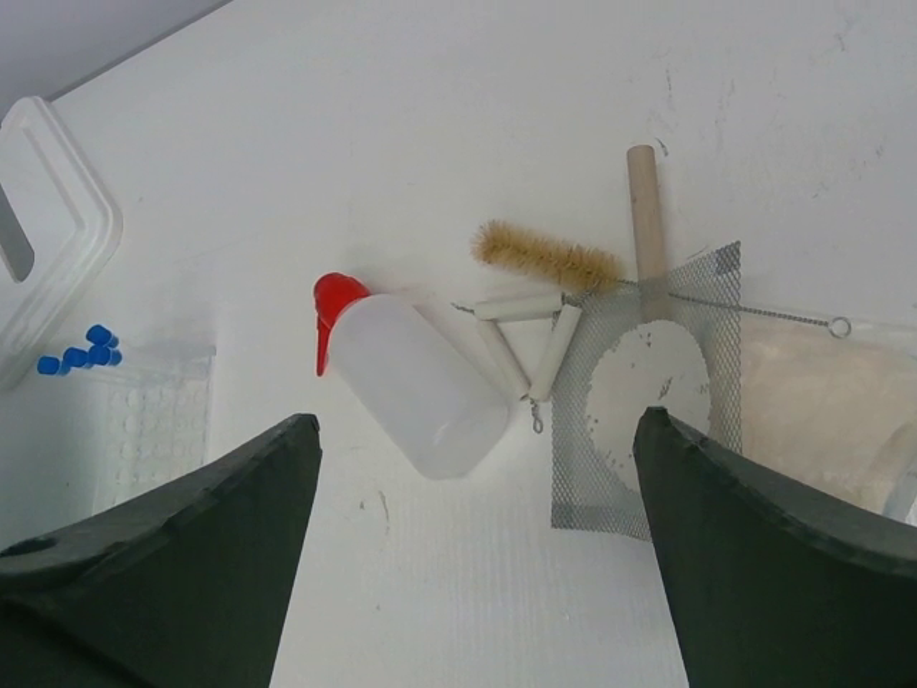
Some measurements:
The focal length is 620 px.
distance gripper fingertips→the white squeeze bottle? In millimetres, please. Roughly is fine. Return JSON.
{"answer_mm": 168}

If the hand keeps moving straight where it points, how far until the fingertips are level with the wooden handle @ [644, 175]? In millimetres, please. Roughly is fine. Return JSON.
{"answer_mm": 194}

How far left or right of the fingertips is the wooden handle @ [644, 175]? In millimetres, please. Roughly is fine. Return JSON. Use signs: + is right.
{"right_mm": 86}

